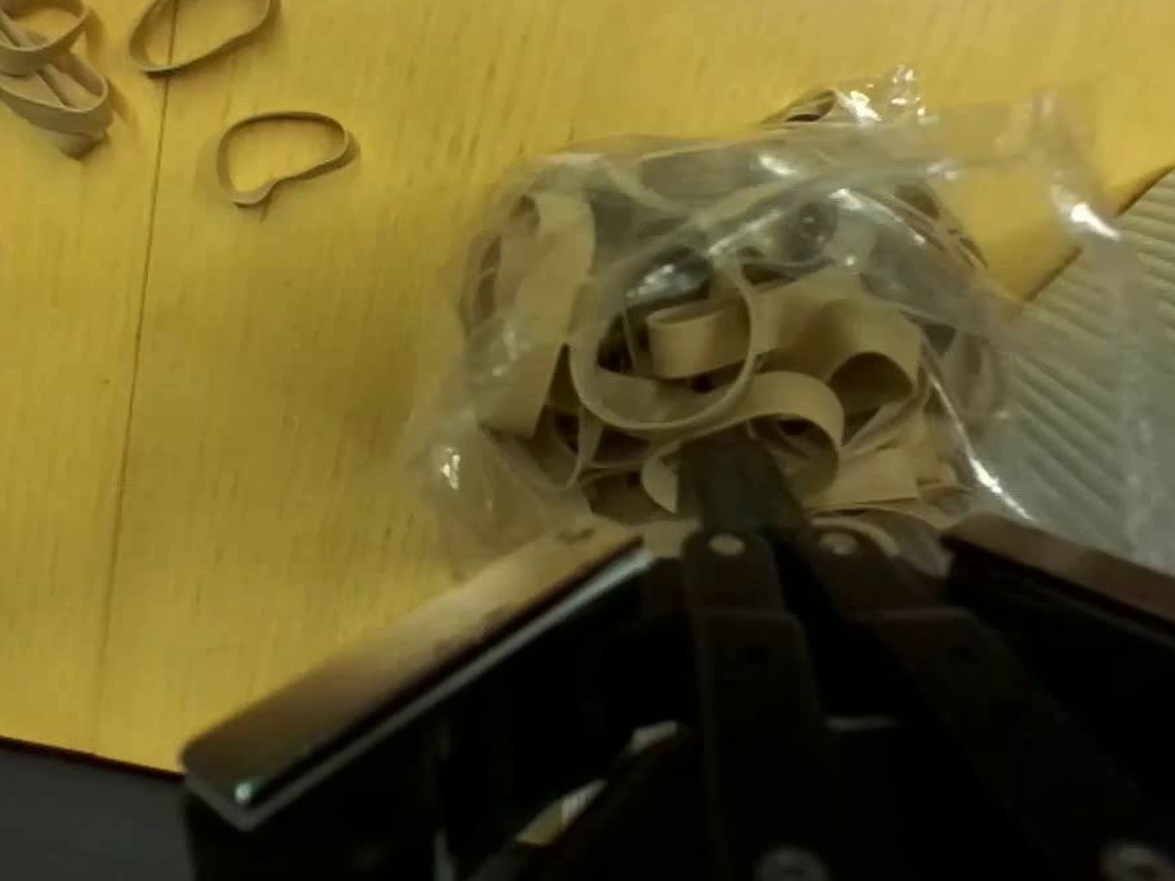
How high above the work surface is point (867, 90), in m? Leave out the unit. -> 0.000
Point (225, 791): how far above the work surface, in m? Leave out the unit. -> 0.290
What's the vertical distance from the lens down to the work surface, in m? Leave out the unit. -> 0.352
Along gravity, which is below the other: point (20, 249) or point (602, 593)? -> point (20, 249)
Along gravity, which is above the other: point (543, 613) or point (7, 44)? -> point (543, 613)
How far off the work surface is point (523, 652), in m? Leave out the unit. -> 0.265
